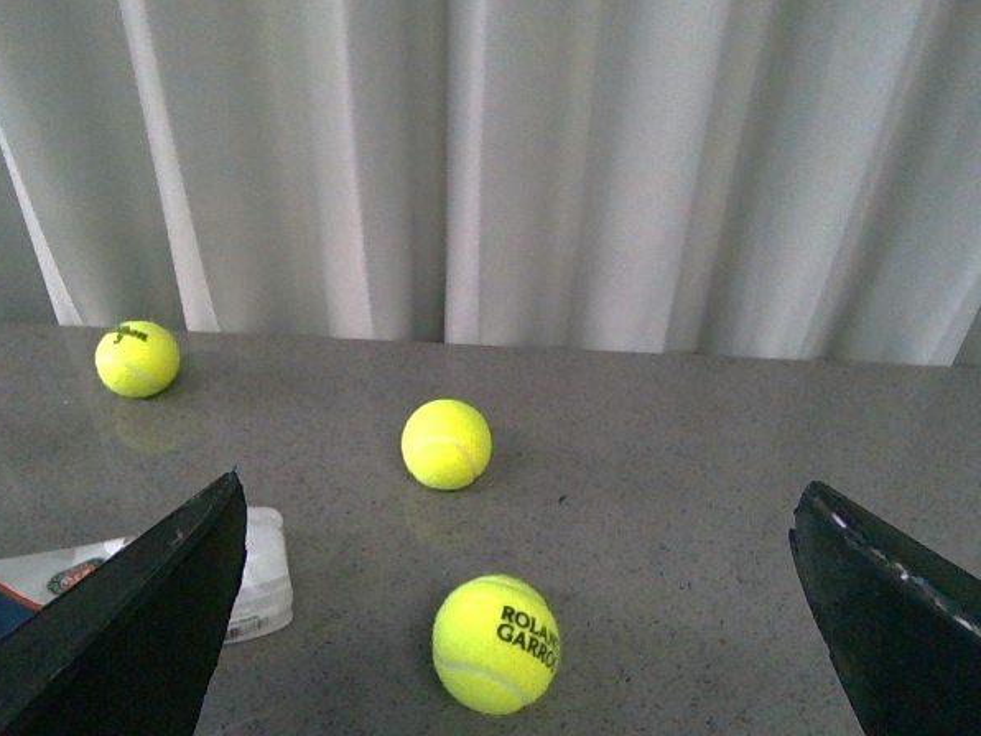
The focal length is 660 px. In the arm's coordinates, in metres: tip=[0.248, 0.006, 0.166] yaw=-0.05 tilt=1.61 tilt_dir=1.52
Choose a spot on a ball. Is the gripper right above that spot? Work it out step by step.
Ball: pixel (496, 646)
Spot straight below the gripper: below the picture
Error right in the picture: about 0.009 m
Error up in the picture: about 0.139 m
Picture right, in the arm's axes = (cos(yaw), sin(yaw)) = (cos(-0.05), sin(-0.05)) = (0.999, -0.050)
Picture up, in the arm's axes = (-sin(yaw), cos(yaw)) = (0.050, 0.999)
Move = error right * picture right + error up * picture up = 0.009 * (0.999, -0.050) + 0.139 * (0.050, 0.999) = (0.016, 0.138) m
Goal = tip + move = (0.248, 0.006) + (0.016, 0.138) = (0.264, 0.144) m
Distance to move = sqrt(0.016^2 + 0.138^2) = 0.139 m
Lined up (within 0.02 m)? 0.139 >= 0.02, so no
